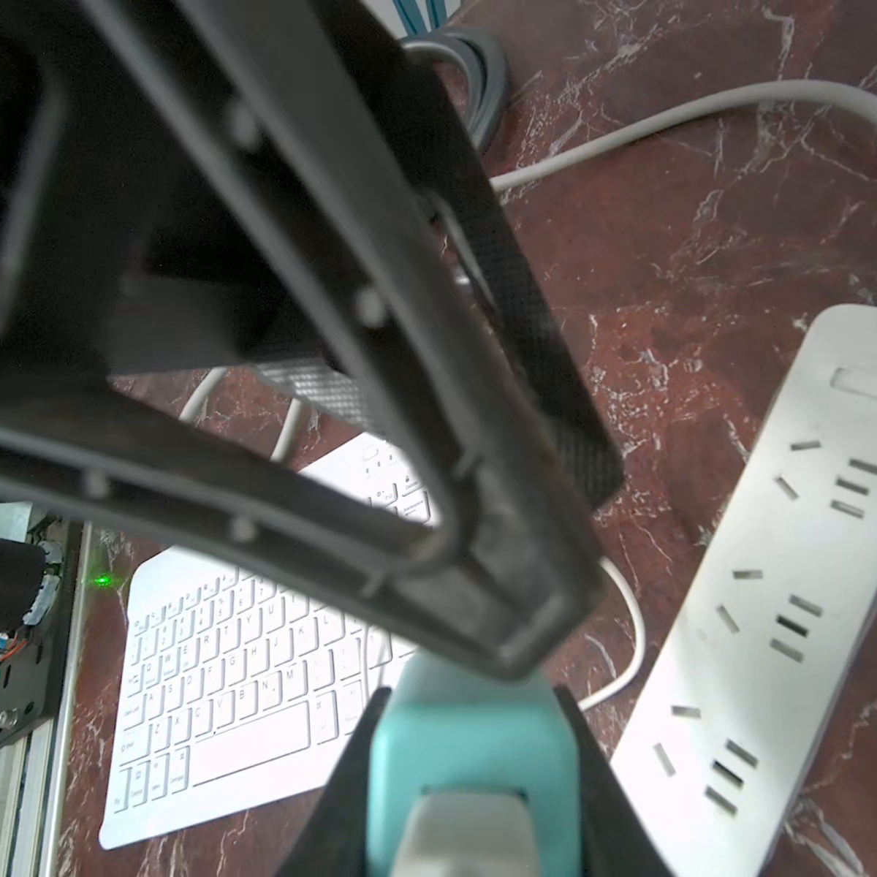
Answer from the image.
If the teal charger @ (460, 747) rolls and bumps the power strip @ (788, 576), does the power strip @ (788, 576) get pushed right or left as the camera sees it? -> right
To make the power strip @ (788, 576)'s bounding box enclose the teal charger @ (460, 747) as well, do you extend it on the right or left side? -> left
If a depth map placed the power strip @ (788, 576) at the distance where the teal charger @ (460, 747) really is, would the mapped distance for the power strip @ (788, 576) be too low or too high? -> too low
